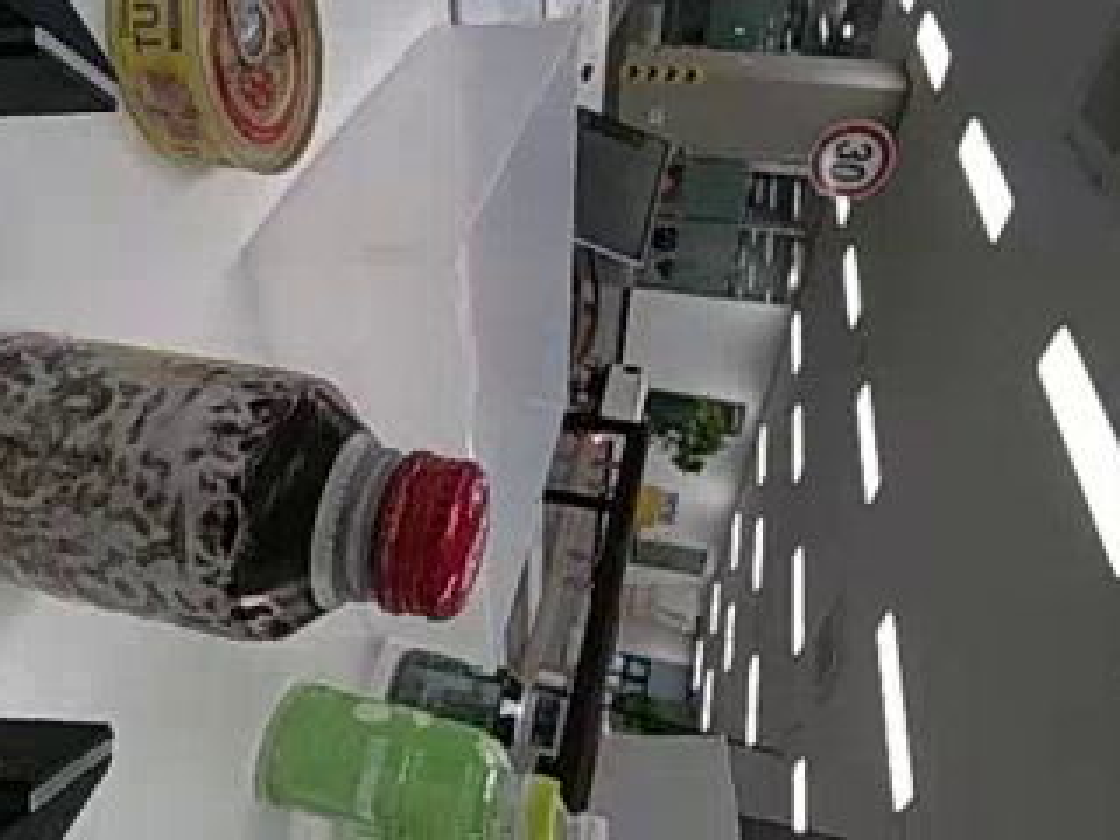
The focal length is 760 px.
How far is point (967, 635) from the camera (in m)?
4.04
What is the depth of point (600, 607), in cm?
153.4
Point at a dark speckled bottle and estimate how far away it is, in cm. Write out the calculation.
Location: (159, 484)
Endpoints: (174, 620), (214, 361)
Size in pixels = √((214 - 174)² + (620 - 361)²) = 262 px
Actual size ≈ 6.0 cm
Distance from the camera = focal length × actual size / size in pixels = 760 × 6.0 / 262 = 17.4 cm
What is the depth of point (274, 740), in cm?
39.4
